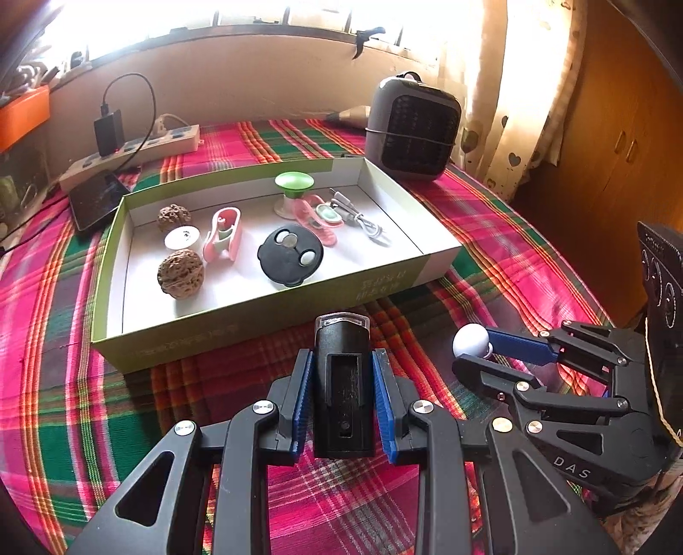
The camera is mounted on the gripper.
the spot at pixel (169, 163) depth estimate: 269 mm.
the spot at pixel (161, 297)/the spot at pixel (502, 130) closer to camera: The spot at pixel (161, 297).
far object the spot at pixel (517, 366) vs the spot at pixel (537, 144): The spot at pixel (537, 144).
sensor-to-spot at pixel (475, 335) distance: 144 mm.
